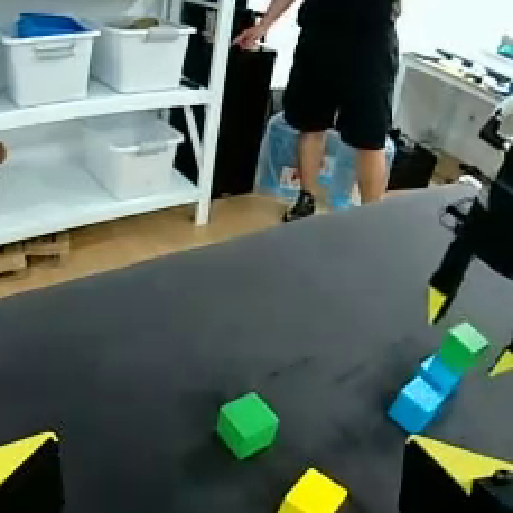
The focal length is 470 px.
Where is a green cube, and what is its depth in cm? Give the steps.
Position in the image: (245, 422)
Endpoints: (221, 438), (273, 412)
Span in pixels = sqrt((273 - 221)^2 + (438 - 412)^2) = 58 px
Actual span ≈ 4.0 cm
Depth = focal length * actual span / span in pixels = 470 * 4.0 / 58 = 32.4 cm
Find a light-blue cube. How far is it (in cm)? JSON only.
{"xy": [420, 399], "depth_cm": 33.5}
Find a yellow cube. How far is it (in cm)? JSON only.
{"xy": [314, 496], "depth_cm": 26.3}
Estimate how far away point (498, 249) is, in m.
0.269
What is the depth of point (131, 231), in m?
1.802
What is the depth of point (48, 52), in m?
1.193
